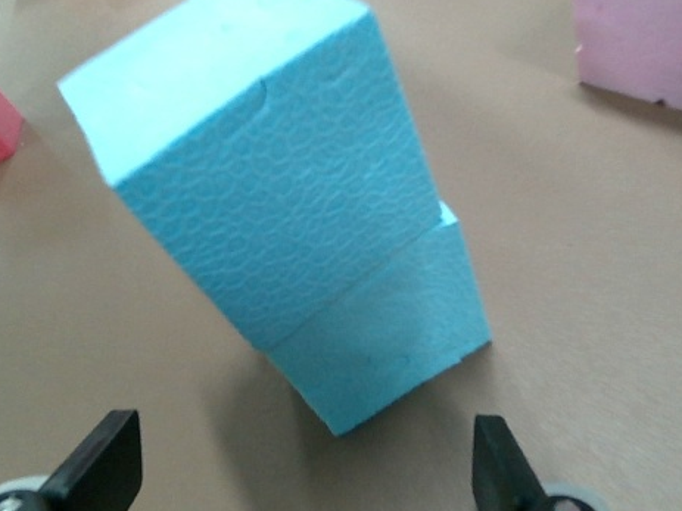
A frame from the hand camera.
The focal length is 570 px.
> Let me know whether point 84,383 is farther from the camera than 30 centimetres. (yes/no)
no
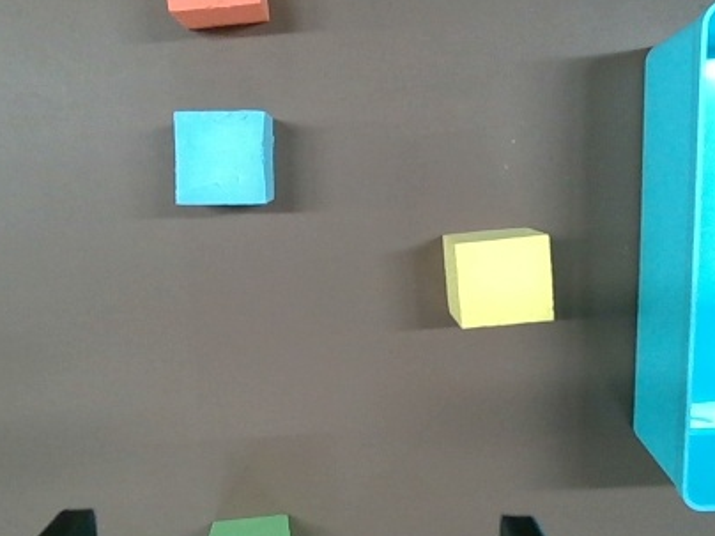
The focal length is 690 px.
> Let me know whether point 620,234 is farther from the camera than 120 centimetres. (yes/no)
no
